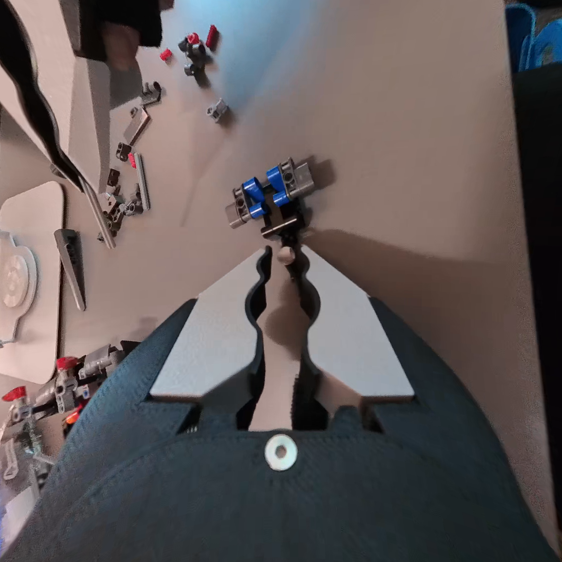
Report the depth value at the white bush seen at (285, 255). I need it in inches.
5.6 in

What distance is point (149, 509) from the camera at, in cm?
4.4 cm

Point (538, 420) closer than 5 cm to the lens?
no

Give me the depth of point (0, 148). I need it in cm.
37.4 cm

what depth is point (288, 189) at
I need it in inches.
5.5 in

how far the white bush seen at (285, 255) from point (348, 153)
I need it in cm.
7.1 cm

